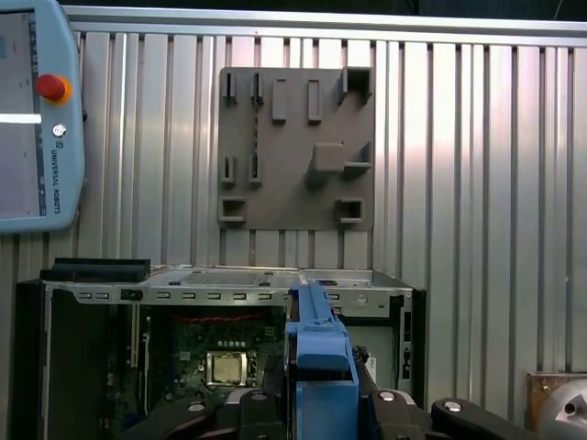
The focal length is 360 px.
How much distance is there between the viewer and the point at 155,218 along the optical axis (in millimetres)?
485

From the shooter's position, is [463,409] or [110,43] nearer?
[463,409]

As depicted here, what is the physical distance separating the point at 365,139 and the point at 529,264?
28.4 cm

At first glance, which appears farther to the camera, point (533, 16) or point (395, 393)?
point (533, 16)

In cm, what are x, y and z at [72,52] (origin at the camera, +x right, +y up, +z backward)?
(-27.6, 21.4, -44.8)

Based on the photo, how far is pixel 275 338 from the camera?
47.0cm

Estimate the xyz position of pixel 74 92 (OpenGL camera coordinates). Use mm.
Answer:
(-272, 164, -447)

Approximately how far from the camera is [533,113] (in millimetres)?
498

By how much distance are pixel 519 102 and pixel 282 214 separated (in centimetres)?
36.4

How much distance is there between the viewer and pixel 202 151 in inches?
19.19

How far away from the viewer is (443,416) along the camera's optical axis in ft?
0.340

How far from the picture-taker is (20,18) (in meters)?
0.449

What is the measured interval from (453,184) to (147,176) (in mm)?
416

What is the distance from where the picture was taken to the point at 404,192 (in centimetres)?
49.4

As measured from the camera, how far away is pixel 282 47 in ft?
1.618

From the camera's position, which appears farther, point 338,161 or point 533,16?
point 533,16

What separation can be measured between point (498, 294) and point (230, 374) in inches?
14.76
